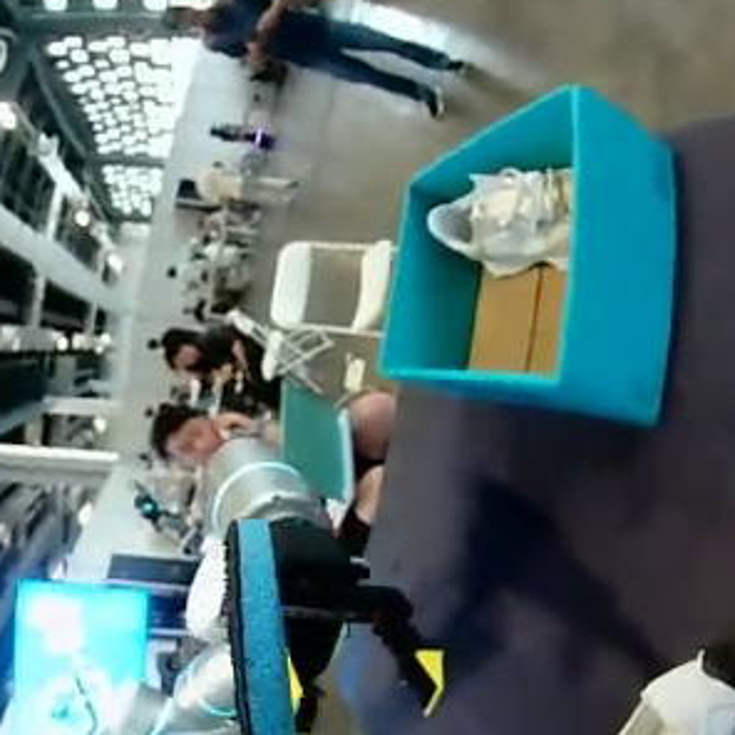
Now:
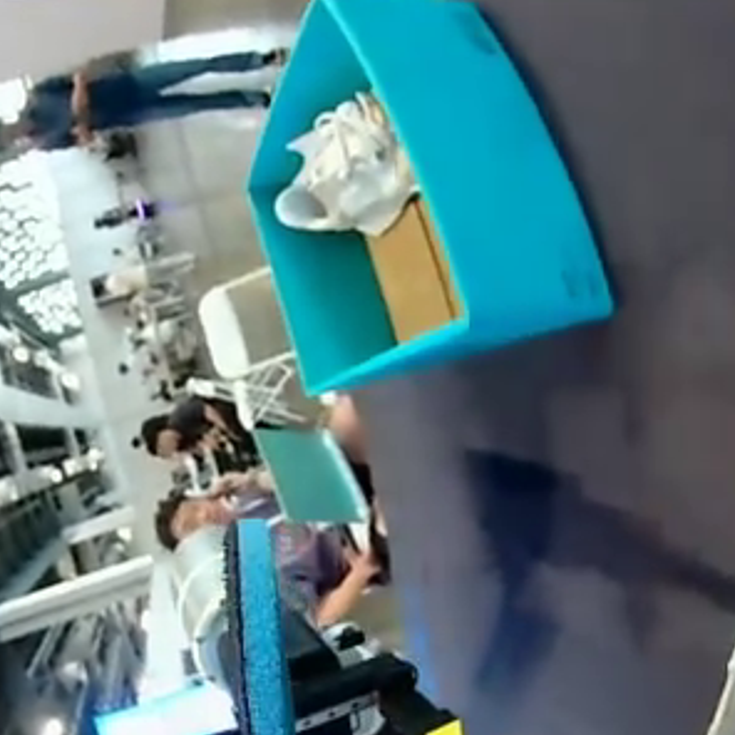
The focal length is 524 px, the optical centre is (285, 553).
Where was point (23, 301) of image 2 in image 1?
[107, 170]
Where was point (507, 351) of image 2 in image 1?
[558, 415]
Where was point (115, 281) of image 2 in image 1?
[204, 191]
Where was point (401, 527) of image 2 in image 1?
[392, 517]
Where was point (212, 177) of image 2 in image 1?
[342, 141]
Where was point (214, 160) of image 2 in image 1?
[352, 126]
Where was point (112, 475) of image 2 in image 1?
[114, 365]
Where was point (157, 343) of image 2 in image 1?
[214, 264]
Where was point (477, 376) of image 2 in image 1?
[519, 423]
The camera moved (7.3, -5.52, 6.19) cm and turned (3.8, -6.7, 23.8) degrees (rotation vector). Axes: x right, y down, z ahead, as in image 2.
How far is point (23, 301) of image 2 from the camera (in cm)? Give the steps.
In image 1: (107, 170)
Lens distortion: too large to triangulate
Depth by eye ≈ 635.7 cm
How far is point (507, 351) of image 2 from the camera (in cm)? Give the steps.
In image 1: (558, 415)
Lens distortion: too large to triangulate
Depth by eye ≈ 43.1 cm
